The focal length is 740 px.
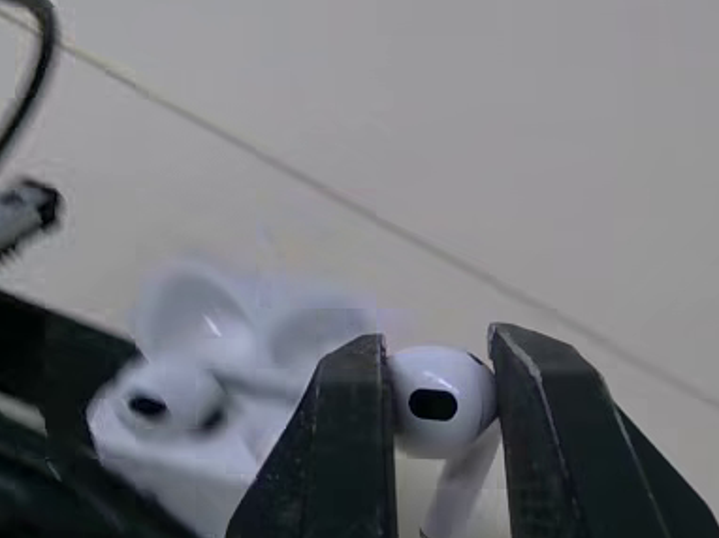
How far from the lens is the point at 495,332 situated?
0.095 meters

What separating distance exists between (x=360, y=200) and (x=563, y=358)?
231 millimetres

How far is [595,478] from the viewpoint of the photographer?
66mm

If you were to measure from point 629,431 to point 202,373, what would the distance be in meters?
0.074

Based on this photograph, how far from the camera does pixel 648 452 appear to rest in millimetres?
69

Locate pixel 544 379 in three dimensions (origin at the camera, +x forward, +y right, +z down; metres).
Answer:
(0.077, 0.020, 0.012)

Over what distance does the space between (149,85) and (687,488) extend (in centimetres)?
36.3

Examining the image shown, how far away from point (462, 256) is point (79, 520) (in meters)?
0.194

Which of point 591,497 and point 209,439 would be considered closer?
point 591,497

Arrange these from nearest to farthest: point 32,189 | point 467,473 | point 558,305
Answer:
1. point 467,473
2. point 32,189
3. point 558,305

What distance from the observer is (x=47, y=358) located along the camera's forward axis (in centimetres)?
14.1

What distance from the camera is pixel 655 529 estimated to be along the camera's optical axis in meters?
0.062

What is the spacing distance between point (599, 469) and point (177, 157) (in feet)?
0.982

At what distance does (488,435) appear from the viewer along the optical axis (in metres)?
0.097

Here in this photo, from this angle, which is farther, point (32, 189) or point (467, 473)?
point (32, 189)

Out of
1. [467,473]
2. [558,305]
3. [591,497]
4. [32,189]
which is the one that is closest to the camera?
[591,497]

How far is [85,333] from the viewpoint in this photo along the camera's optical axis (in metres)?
0.139

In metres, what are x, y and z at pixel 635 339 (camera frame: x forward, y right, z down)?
(0.246, 0.093, 0.024)

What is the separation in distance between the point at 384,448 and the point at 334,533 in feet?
0.036

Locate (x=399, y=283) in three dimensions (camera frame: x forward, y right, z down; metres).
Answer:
(0.271, 0.015, 0.005)

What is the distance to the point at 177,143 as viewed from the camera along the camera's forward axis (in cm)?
34.6

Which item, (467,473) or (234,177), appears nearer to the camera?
(467,473)

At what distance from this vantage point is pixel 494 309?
0.852ft
